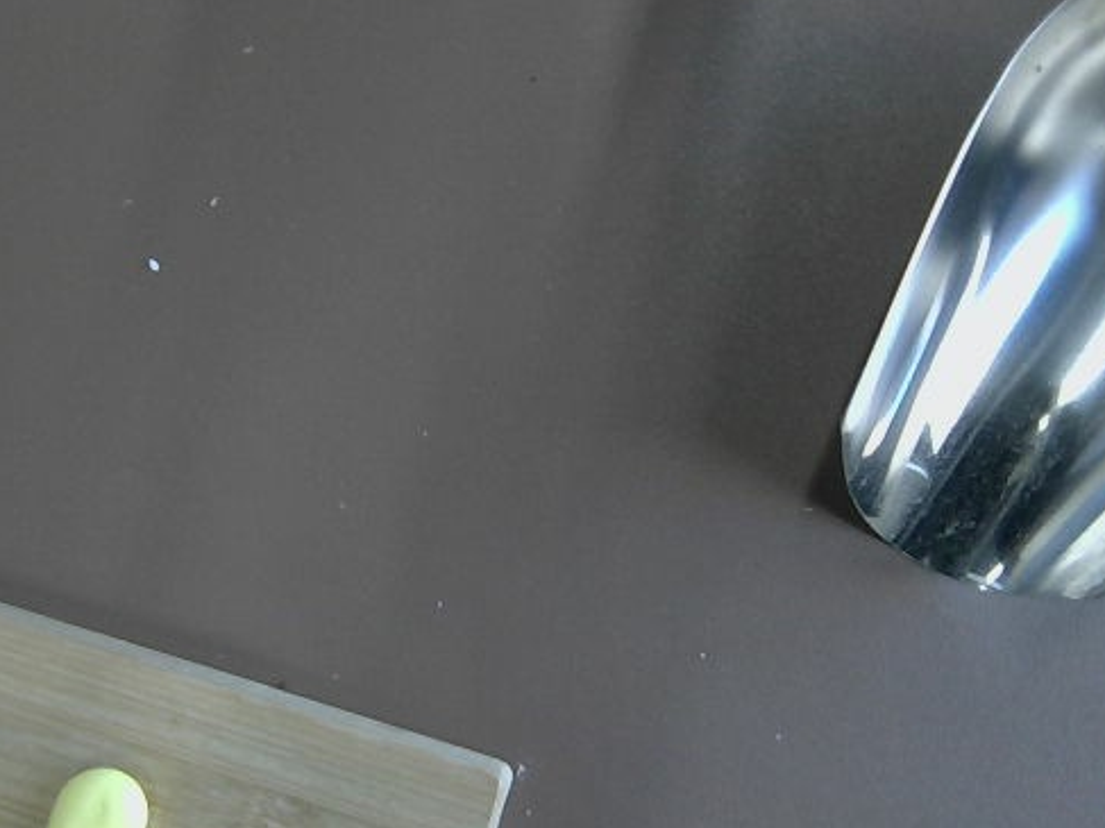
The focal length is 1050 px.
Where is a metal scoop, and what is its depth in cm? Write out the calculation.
Location: (1049, 409)
Edges: (1044, 21), (1044, 590)
Size in pixels = 590 - 21 = 569 px
True size ~ 12.3 cm
Depth = focal length * true size / size in pixels = 1050 * 12.3 / 569 = 22.7 cm
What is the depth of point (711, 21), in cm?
27.1
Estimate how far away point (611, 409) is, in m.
0.268
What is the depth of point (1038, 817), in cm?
25.1
